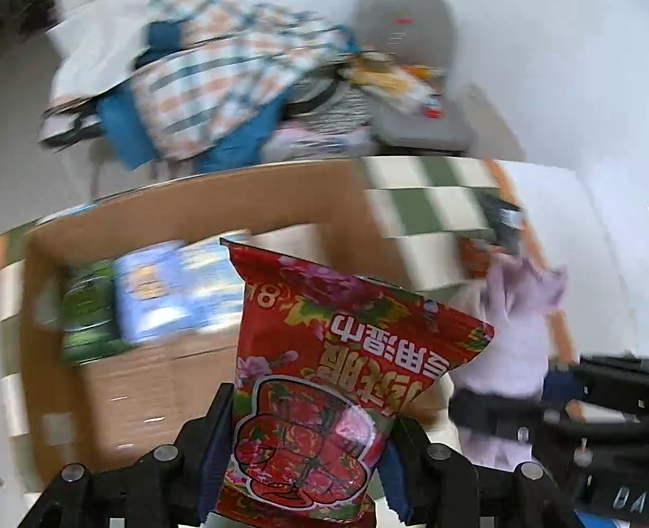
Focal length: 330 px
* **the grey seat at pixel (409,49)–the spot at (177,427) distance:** 1225 mm
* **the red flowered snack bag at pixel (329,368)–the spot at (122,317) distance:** 275 mm
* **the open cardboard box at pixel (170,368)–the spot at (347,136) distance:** 866 mm
